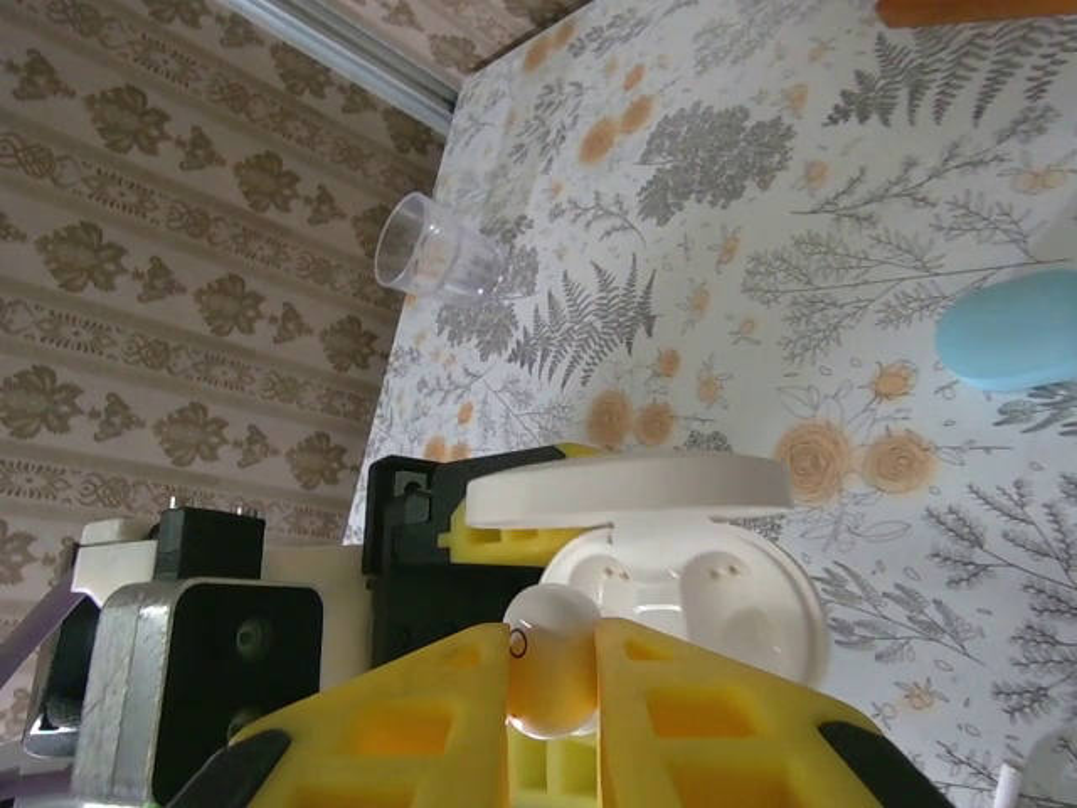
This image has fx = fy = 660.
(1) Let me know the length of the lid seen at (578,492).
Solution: 56 mm.
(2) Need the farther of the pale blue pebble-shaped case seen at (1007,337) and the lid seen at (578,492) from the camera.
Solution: The pale blue pebble-shaped case.
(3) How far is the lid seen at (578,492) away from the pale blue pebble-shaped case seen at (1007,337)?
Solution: 232 mm.
